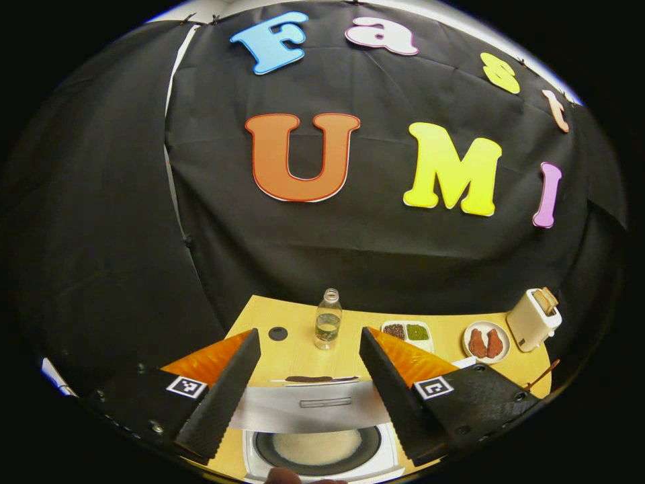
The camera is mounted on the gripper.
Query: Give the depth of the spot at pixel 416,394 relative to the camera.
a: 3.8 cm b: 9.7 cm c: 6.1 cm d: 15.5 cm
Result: c
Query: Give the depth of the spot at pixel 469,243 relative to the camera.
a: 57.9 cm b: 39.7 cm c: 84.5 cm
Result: a
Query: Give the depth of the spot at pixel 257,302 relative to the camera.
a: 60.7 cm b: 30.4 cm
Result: a
